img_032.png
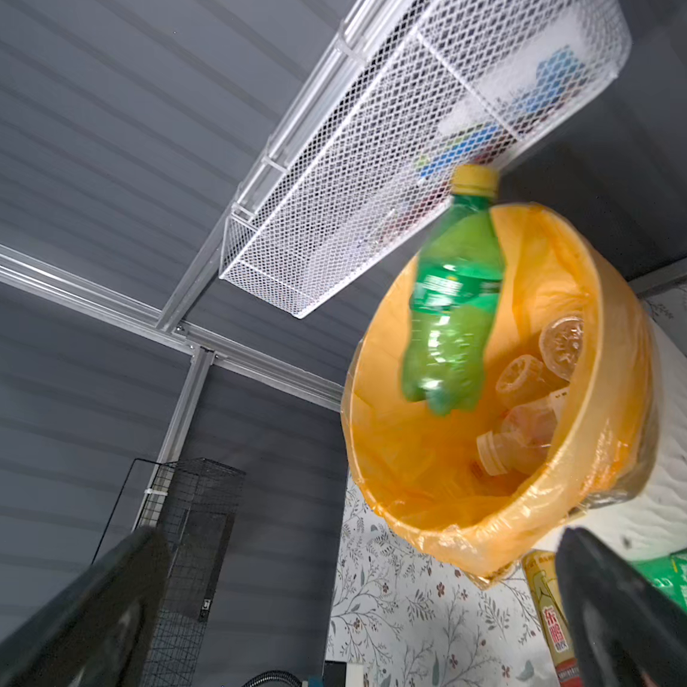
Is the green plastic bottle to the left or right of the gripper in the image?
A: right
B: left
A

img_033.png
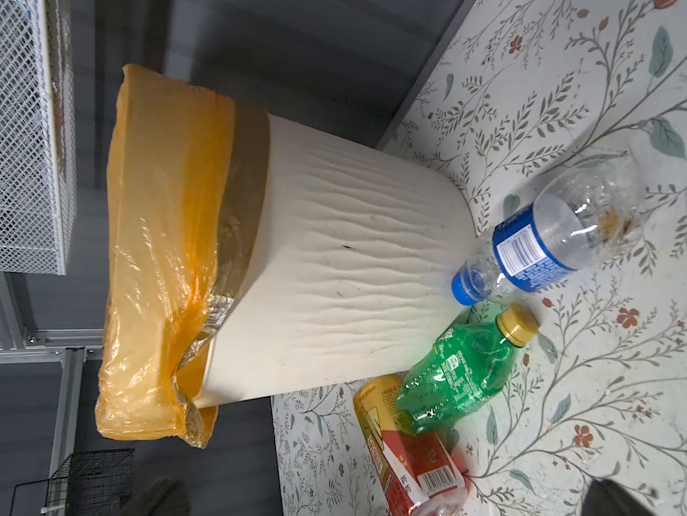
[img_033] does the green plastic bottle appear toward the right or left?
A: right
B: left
A

